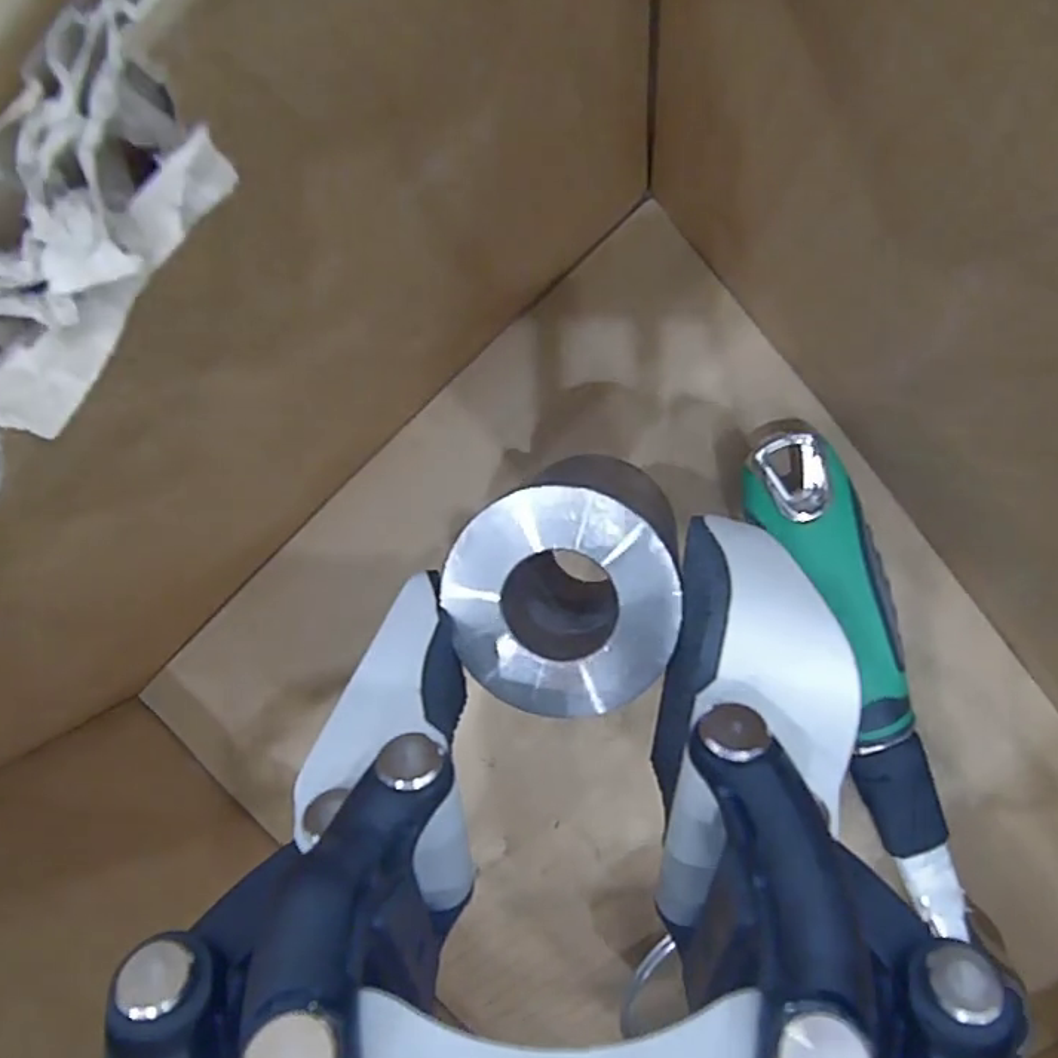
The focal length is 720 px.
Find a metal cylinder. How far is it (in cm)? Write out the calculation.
Location: (613, 672)
Endpoints: (439, 599), (680, 599)
Size in the image = 680 - 439 = 241 px
Physical size ≈ 3.7 cm
Depth = focal length · physical size / size in the image = 720 · 3.7 / 241 = 11.1 cm
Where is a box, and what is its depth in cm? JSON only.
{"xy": [925, 208], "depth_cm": 8.4}
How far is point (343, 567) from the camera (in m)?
0.21
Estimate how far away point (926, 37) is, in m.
0.06
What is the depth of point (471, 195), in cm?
11.3
